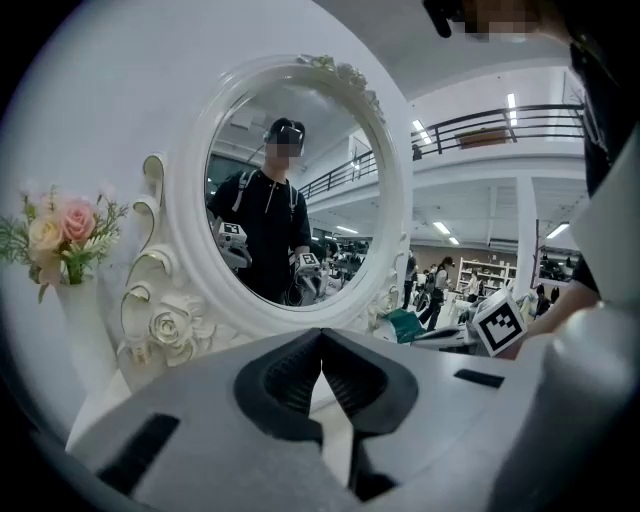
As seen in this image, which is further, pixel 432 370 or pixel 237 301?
pixel 237 301

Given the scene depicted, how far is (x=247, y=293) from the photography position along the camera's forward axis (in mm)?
218

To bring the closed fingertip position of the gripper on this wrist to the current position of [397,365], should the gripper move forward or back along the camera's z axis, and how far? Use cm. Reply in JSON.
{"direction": "back", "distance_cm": 5.3}

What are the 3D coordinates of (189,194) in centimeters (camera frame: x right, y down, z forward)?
(-17.4, -8.0, 15.6)

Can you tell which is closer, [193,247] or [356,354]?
[356,354]

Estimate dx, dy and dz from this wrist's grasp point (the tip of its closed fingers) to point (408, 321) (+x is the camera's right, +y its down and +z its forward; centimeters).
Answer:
(23.5, 13.3, 25.8)

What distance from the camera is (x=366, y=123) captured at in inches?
14.44

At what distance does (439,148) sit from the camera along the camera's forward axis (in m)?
2.02

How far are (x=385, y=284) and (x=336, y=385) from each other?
0.40 metres

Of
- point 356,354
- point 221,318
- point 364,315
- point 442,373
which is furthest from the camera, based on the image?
point 364,315

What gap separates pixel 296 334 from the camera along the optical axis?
9.7 cm

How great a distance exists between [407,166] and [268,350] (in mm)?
740

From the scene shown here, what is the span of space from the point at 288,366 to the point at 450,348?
26.9 cm

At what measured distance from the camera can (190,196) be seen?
6.19 inches

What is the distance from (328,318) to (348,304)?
0.06 meters

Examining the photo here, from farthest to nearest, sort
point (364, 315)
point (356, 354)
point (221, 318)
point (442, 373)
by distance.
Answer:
1. point (364, 315)
2. point (221, 318)
3. point (356, 354)
4. point (442, 373)

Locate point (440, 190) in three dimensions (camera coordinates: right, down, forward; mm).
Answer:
(2167, -1171, 2210)

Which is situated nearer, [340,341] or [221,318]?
[340,341]

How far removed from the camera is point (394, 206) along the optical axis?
16.89 inches

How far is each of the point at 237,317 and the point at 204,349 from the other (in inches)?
3.38

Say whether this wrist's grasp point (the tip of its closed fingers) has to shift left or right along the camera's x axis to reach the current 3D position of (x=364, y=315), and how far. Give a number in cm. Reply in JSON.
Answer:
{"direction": "right", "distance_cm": 11.2}

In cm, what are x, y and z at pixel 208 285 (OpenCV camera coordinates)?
(-15.4, 4.2, 17.7)

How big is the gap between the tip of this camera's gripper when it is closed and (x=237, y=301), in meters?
0.16

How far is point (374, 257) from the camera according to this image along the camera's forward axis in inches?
16.62

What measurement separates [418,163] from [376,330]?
10.118 feet

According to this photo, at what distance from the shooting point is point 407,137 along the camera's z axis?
54.5cm

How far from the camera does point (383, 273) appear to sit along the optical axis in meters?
0.40
